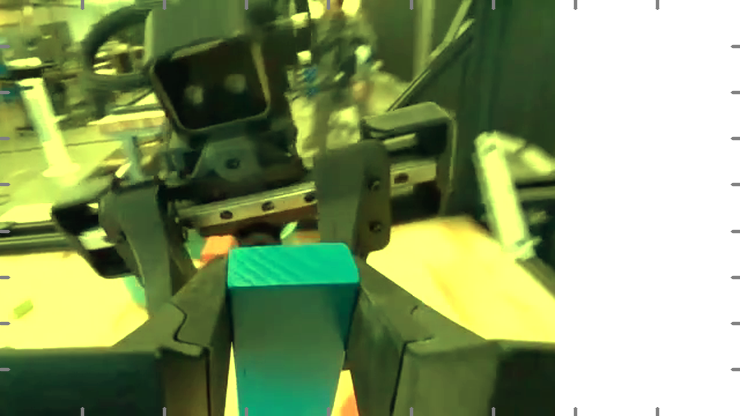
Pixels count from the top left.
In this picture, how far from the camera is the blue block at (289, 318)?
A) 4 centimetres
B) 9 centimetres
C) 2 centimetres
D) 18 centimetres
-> B
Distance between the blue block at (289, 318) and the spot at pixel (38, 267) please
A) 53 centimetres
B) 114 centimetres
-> A
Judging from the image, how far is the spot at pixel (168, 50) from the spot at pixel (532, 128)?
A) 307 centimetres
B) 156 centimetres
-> A
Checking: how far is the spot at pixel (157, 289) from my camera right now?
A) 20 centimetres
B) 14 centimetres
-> B
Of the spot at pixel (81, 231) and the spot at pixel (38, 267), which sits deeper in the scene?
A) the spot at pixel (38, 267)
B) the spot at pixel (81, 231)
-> A
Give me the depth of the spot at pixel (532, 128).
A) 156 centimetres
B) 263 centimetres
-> B
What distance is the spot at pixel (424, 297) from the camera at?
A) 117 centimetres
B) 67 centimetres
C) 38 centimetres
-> C
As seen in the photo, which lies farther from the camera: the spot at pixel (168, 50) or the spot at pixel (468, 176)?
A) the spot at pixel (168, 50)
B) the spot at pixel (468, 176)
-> B
